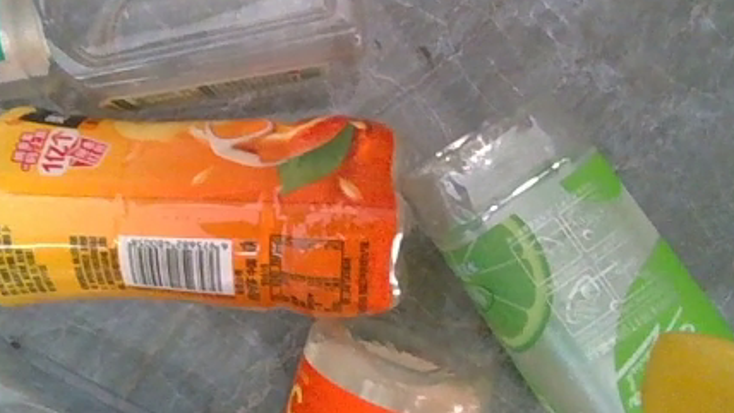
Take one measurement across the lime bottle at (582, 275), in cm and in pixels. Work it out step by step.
Actual size: about 5.5 cm
Opposite edges: (497, 334), (654, 227)
Size in the image = sqrt((654 - 497)^2 + (334 - 227)^2) = 190 px
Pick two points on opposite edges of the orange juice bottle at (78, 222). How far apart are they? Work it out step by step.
Actual size: about 5.4 cm
Opposite edges: (76, 297), (81, 117)
Size in the image = sqrt((81 - 76)^2 + (297 - 117)^2) = 180 px
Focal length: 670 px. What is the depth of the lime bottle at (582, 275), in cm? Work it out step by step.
Depth = focal length * actual size / size in the image = 670 * 5.5 / 190 = 19.4 cm
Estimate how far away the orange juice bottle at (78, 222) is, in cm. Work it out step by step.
Depth = focal length * actual size / size in the image = 670 * 5.4 / 180 = 20.1 cm
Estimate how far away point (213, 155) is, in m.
0.196
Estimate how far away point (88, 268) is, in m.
0.194
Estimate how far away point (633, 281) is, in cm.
18.5
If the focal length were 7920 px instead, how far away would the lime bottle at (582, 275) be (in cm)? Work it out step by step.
Depth = focal length * actual size / size in the image = 7920 * 5.5 / 190 = 229.3 cm
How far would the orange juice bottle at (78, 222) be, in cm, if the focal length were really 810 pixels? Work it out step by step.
Depth = focal length * actual size / size in the image = 810 * 5.4 / 180 = 24.3 cm
